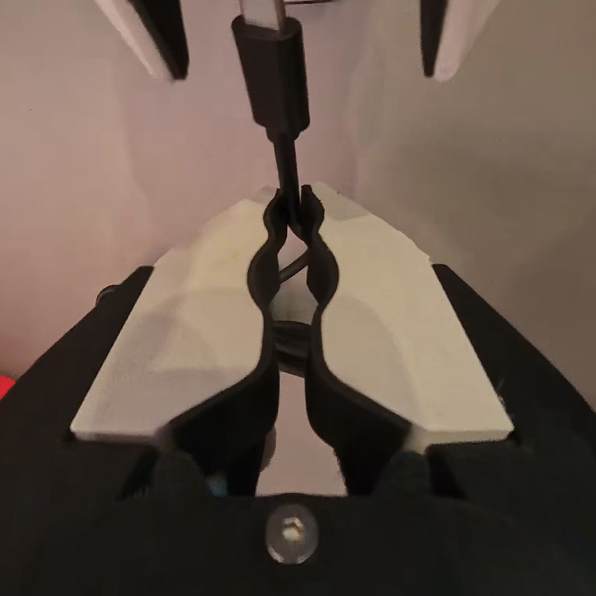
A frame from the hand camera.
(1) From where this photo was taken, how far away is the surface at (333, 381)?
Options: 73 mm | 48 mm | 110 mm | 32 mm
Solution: 73 mm
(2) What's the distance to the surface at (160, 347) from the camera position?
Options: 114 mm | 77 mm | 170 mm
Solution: 77 mm
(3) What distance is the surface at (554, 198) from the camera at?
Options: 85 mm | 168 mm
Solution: 168 mm
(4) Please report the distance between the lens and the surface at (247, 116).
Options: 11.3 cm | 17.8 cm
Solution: 17.8 cm
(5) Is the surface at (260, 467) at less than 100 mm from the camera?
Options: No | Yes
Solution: No
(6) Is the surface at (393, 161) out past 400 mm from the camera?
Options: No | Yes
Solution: No
